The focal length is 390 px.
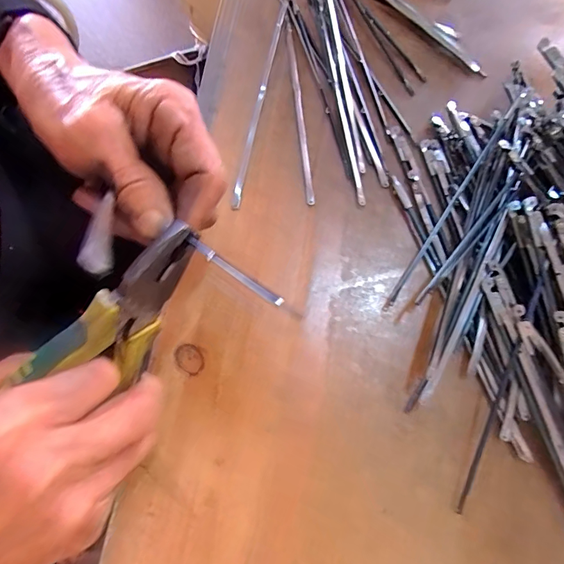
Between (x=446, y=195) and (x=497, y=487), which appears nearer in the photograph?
(x=497, y=487)

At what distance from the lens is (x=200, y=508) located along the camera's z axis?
227 millimetres

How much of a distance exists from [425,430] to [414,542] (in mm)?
60

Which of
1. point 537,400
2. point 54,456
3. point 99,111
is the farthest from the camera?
point 537,400

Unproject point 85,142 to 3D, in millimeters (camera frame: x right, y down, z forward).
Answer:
(-87, -62, 175)

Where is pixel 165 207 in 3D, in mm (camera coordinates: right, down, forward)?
(-55, -35, 186)

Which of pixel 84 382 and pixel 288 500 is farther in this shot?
pixel 288 500

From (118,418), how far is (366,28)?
32.9cm

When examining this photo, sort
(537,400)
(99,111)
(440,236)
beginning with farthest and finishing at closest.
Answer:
(440,236) → (537,400) → (99,111)

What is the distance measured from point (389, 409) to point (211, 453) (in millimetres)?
111

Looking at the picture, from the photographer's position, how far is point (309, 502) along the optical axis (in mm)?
225

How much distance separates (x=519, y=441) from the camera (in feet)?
0.752

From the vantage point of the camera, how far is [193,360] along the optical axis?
0.251m

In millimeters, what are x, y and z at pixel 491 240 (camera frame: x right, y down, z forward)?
(131, -26, 247)

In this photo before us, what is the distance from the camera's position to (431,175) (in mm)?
278

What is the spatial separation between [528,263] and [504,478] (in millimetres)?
126

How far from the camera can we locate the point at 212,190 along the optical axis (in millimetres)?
191

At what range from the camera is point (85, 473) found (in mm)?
159

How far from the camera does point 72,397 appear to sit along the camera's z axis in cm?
16.1

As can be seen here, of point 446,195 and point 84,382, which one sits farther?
point 446,195

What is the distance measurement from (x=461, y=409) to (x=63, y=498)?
0.211 meters

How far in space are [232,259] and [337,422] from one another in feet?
0.407

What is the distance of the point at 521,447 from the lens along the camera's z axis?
229mm
